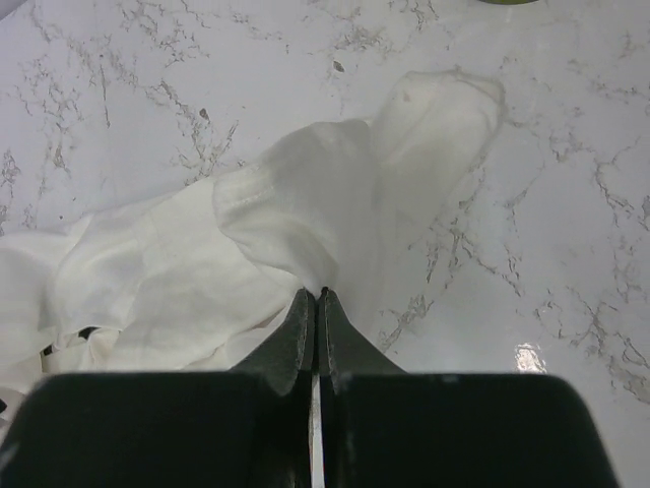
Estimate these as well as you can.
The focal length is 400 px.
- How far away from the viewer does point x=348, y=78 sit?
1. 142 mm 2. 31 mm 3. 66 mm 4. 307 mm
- 4. 307 mm
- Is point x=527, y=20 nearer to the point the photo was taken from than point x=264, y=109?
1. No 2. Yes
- 2. Yes
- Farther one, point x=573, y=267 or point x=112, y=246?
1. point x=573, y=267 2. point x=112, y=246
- 2. point x=112, y=246
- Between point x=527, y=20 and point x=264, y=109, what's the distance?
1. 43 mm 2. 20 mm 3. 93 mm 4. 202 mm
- 4. 202 mm
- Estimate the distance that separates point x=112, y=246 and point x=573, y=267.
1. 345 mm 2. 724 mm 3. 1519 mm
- 1. 345 mm
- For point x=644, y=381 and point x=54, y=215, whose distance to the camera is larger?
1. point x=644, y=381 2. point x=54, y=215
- 2. point x=54, y=215
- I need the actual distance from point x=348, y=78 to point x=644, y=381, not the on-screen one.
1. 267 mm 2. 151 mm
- 1. 267 mm
